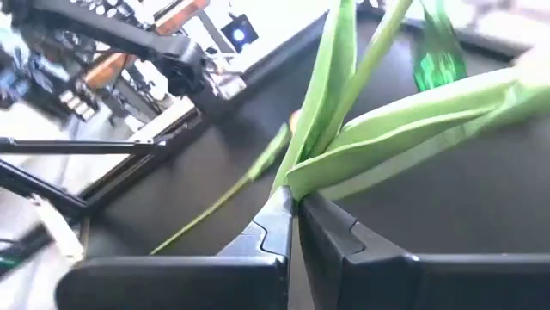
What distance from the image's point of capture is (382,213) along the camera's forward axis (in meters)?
0.306

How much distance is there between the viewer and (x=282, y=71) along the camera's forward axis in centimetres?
57.6

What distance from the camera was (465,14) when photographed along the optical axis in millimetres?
408

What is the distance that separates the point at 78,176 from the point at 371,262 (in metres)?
0.754

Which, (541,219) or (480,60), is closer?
(541,219)

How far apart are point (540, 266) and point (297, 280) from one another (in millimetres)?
299

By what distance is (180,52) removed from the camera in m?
0.482

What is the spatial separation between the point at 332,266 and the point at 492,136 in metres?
0.326

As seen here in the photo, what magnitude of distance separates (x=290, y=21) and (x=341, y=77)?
618 mm

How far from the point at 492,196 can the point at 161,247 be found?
1.427 ft

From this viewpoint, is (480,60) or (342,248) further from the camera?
(480,60)

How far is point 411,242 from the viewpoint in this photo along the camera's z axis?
10.87 inches

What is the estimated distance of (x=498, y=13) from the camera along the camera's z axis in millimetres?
378

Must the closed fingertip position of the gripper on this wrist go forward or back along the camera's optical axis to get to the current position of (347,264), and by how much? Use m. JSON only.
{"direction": "back", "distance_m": 0.053}

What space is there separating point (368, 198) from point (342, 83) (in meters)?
0.246

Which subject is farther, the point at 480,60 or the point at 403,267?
the point at 480,60

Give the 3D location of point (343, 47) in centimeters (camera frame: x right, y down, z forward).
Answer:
(2.7, -4.0, 10.7)

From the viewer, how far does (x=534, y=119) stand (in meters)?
0.288

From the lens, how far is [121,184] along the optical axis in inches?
23.21

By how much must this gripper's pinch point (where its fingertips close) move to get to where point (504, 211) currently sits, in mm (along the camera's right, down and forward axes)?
(202, 36, 145)

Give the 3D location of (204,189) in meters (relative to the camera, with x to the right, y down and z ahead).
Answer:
(-0.115, 0.061, 0.470)

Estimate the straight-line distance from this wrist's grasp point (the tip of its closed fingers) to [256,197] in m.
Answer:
0.301

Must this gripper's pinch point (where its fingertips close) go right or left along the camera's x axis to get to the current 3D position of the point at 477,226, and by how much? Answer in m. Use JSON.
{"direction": "right", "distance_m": 0.180}

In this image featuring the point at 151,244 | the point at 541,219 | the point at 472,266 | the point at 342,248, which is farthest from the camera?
the point at 151,244

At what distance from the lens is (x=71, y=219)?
22.59 inches

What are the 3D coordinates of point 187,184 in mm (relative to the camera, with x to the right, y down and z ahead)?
(-152, 57, 498)

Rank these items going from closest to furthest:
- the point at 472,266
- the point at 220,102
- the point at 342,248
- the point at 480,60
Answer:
the point at 472,266
the point at 342,248
the point at 480,60
the point at 220,102
